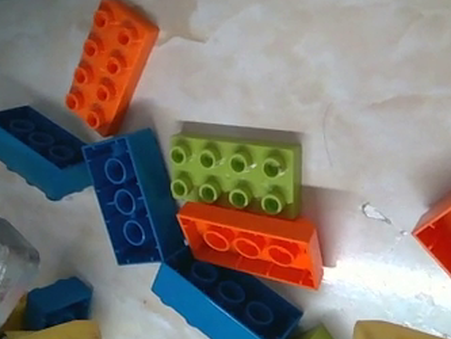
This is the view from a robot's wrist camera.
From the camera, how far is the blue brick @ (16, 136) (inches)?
11.2 in

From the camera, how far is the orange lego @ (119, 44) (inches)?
9.9 in

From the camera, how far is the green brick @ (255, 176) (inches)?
9.2 in

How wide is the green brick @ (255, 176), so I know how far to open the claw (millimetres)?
31 mm

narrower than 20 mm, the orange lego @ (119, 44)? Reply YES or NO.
NO

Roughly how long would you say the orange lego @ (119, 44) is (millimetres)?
62 mm

